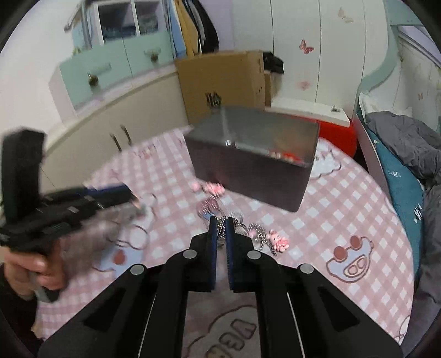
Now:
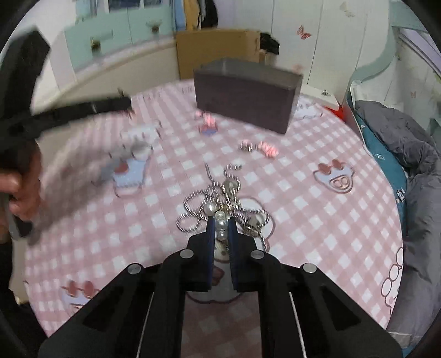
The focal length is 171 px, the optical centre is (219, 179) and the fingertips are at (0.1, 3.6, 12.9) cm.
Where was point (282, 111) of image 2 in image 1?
[294, 190]
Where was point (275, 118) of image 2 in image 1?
[287, 196]
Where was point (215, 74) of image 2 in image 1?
[208, 142]
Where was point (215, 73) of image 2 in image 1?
[208, 141]
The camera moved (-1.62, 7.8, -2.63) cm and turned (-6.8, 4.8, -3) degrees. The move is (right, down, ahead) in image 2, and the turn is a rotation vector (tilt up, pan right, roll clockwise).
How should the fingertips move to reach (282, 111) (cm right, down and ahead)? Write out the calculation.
In image 1: (294, 190)
Lens distortion: too large to triangulate
Depth by eye ≈ 18.6 cm
Right of the camera ≈ 7.6 cm
Down from the camera ≈ -8.2 cm
Offset = (right, down, depth) - fingertips = (7.6, -8.2, 18.6) - (0.1, 3.6, 12.9) = (7.5, -11.8, 5.7) cm
Is that point where the fingertips would close? no
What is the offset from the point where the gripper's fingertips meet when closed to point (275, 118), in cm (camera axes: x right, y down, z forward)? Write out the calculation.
In image 1: (287, 196)
Lens distortion: too large to triangulate
Depth by eye ≈ 19.8 cm
Right of the camera ≈ 7.0 cm
Down from the camera ≈ -7.8 cm
Offset = (right, down, depth) - fingertips = (7.0, -7.8, 19.8) - (0.1, 3.6, 12.9) = (6.9, -11.4, 6.9) cm
Is that point where the fingertips would close? no
